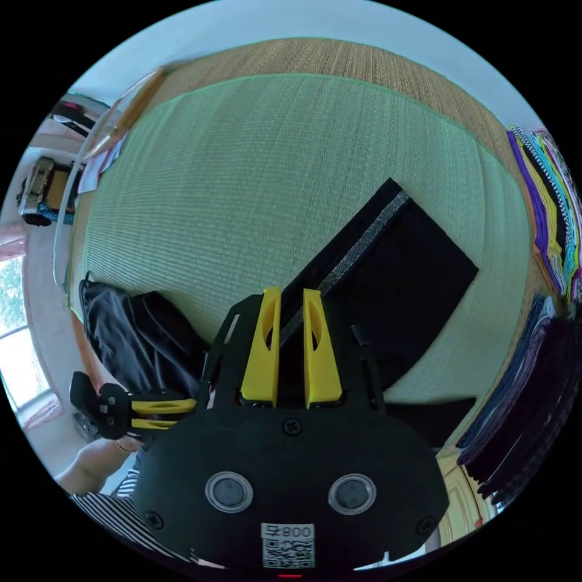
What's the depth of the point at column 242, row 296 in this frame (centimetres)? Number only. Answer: 17.6
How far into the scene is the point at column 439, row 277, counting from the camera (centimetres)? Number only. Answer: 14.1
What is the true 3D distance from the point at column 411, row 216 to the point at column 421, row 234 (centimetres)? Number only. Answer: 2.1
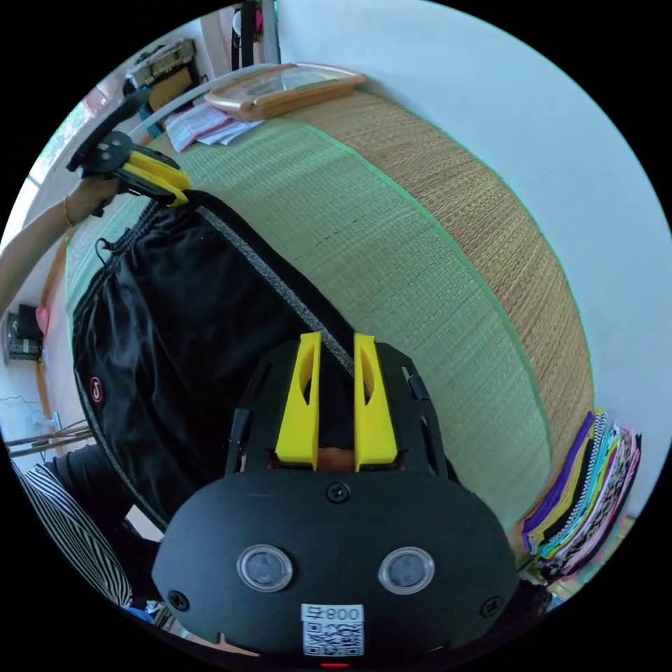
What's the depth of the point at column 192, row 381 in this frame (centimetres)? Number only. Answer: 23.3
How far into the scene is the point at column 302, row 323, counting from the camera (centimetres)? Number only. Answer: 25.2
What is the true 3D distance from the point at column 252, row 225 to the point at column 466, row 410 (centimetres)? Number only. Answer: 44.4
